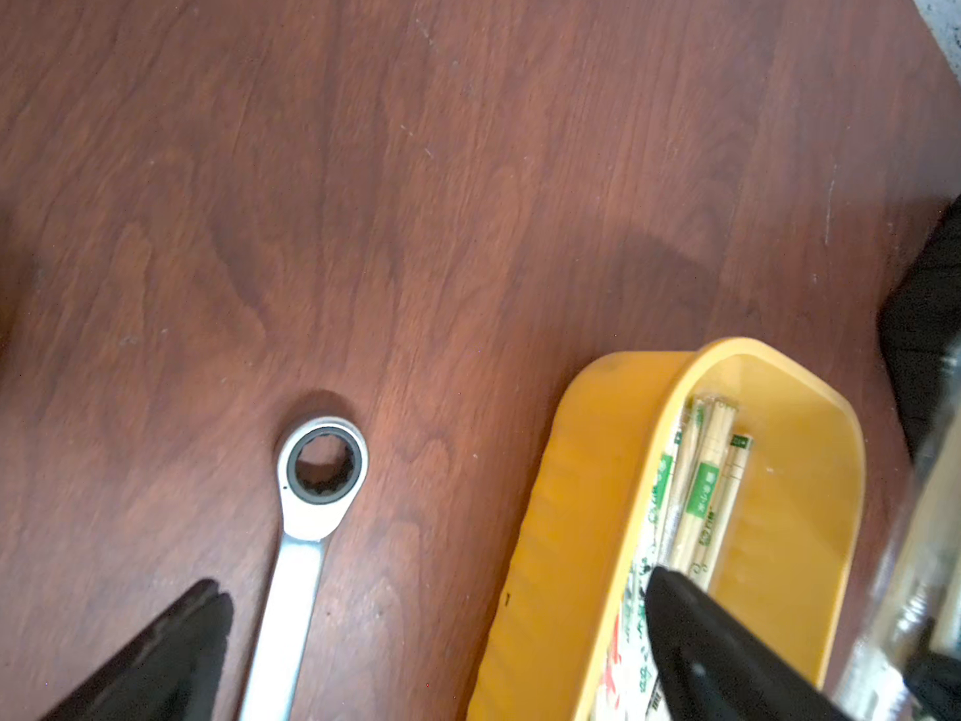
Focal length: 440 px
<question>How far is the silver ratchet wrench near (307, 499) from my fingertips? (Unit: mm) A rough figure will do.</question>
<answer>73 mm</answer>
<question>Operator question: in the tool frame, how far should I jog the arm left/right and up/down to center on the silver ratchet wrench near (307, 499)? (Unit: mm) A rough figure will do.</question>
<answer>left by 47 mm, down by 28 mm</answer>
